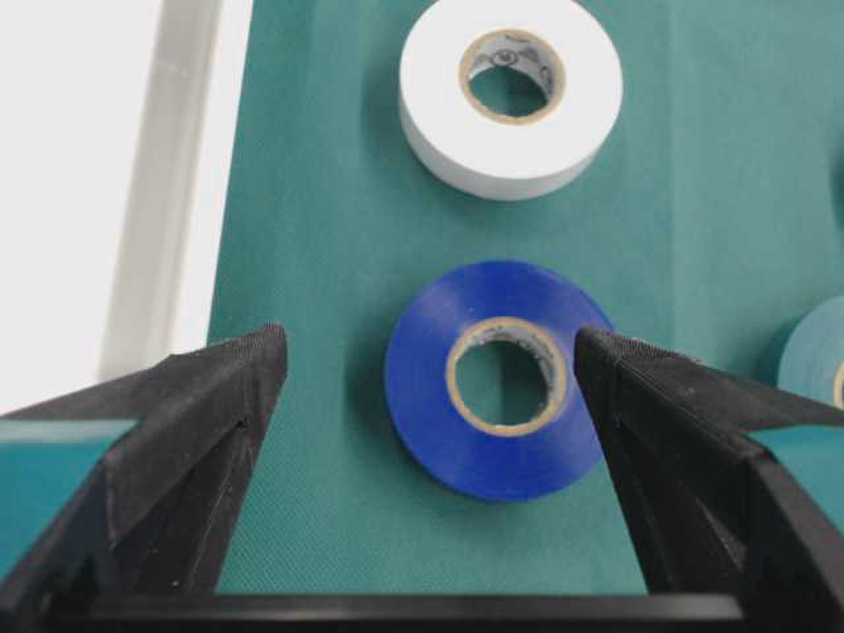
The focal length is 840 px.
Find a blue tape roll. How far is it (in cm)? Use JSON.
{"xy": [517, 302], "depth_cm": 26.4}
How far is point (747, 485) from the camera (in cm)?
9.5
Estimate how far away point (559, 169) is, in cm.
27.7
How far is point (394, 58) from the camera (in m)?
0.306
